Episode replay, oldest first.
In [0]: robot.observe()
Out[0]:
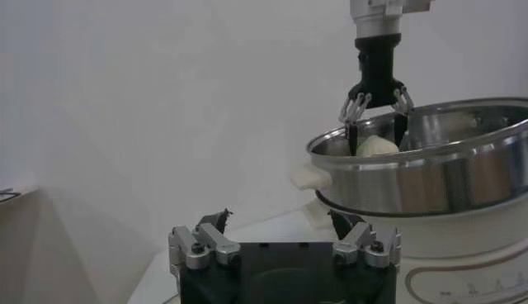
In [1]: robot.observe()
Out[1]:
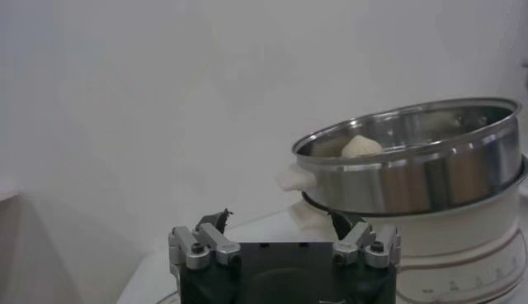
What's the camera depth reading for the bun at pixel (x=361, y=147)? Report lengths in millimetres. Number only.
453
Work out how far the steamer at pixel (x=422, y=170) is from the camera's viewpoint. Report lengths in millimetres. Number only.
265
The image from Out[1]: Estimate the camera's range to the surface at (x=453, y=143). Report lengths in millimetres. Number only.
257
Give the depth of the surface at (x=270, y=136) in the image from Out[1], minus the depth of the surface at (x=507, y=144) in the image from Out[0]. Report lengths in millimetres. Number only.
453
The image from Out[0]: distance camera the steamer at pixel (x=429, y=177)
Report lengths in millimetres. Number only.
265
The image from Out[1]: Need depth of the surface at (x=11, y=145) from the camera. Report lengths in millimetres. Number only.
611
